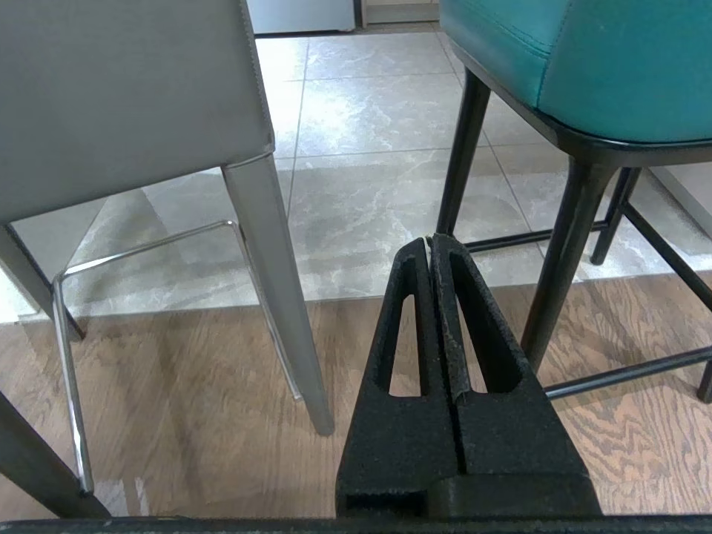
farther item, the teal stool seen at (659, 67) vs the spot at (645, 468): the spot at (645, 468)
the spot at (587, 353) vs the spot at (349, 63) nearer camera: the spot at (587, 353)
the spot at (560, 360) → the teal stool seen at (659, 67) length: 62.2 cm
farther object (the spot at (674, 176) | the spot at (54, 302)): the spot at (674, 176)
the spot at (560, 360) distance from lens: 83.6 cm
the spot at (158, 512) range from camera: 71.9 cm
